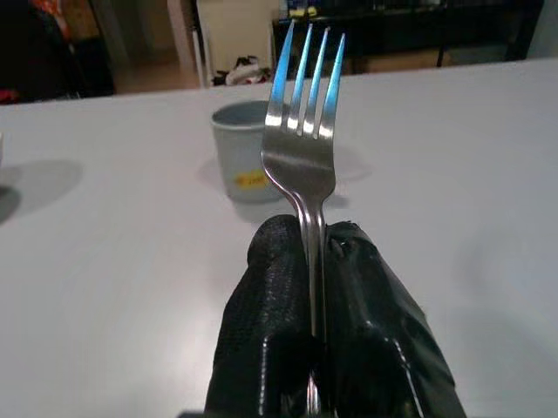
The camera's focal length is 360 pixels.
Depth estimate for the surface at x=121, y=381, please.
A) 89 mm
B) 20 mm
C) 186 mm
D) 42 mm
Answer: C
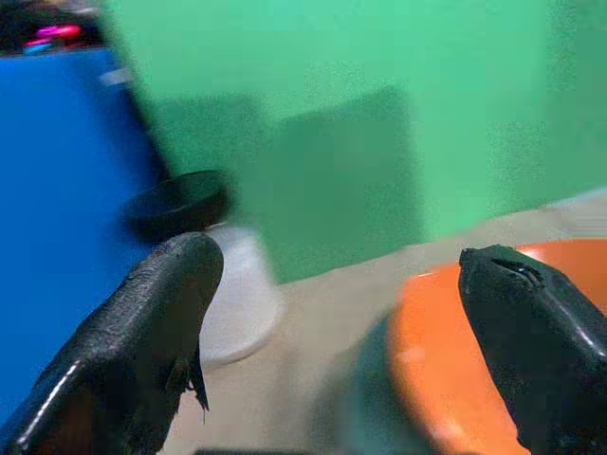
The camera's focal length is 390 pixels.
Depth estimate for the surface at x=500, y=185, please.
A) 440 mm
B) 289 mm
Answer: A
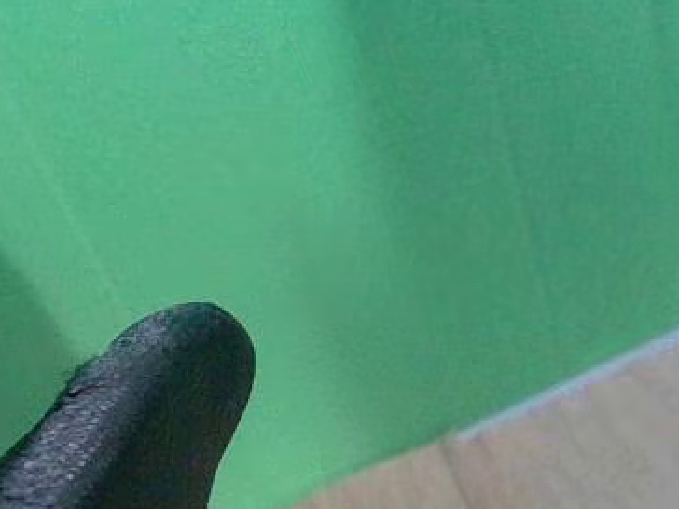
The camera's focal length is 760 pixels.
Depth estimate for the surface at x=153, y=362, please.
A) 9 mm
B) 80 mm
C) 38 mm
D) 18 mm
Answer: B
